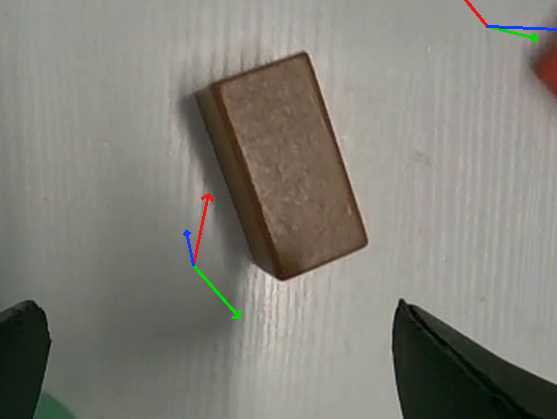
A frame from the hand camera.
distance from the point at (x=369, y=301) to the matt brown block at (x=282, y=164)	69 mm
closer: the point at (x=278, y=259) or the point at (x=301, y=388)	The point at (x=278, y=259)
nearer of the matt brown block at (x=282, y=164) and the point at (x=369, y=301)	The matt brown block at (x=282, y=164)
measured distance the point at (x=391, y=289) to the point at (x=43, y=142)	126 mm
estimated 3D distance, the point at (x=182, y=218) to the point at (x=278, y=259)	39 mm
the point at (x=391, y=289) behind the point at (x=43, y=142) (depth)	37 mm
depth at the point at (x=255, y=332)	217 mm
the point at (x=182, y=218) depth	206 mm
